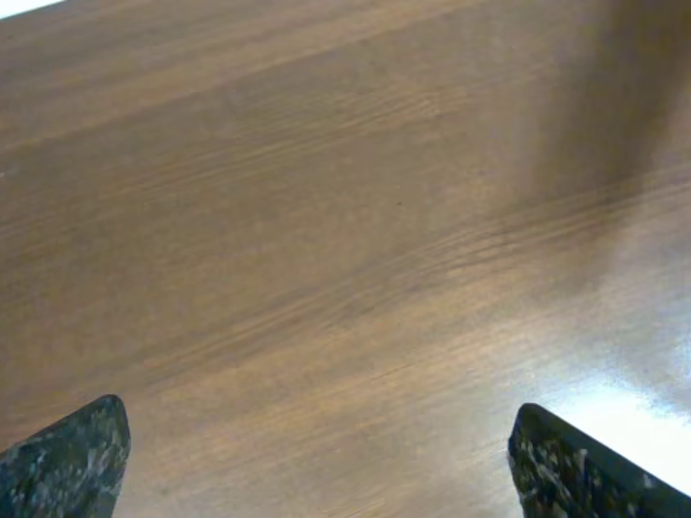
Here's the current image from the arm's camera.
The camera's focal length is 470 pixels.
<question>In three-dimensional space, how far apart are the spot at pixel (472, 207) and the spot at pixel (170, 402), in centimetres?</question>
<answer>Around 35.2 cm, point to point.</answer>
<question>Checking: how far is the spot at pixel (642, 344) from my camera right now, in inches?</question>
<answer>18.5 in or so.</answer>
